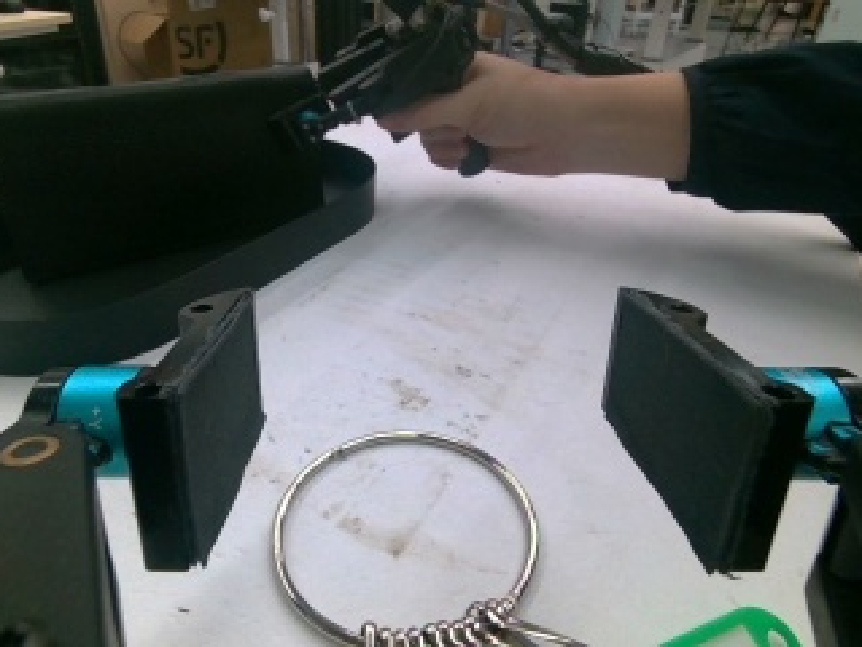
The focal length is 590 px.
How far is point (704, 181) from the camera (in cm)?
35.8
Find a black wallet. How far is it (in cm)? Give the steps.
Pixel: (149, 168)
Opposite edges: (140, 85), (160, 253)
Span in the image = √((160 − 140)² + (253 − 85)²) = 169 px
Physical span ≈ 10.1 cm
Depth = focal length × physical span ÷ span in the image = 590 × 10.1 ÷ 169 = 35.3 cm
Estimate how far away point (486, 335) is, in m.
0.291
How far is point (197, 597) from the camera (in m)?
0.175
